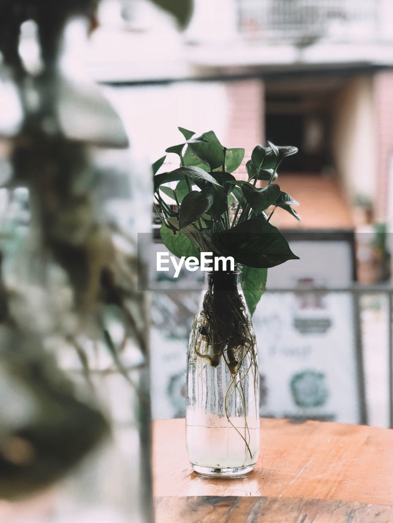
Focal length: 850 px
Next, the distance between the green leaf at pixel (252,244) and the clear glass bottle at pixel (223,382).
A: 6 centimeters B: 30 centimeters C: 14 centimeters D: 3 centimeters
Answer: C
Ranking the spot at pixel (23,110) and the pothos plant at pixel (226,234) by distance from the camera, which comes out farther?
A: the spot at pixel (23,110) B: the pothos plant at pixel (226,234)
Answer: B
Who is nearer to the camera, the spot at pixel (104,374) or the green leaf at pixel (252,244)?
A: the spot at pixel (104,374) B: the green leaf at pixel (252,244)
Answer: A
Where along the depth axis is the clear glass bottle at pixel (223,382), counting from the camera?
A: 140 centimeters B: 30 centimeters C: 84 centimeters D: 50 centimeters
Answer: C
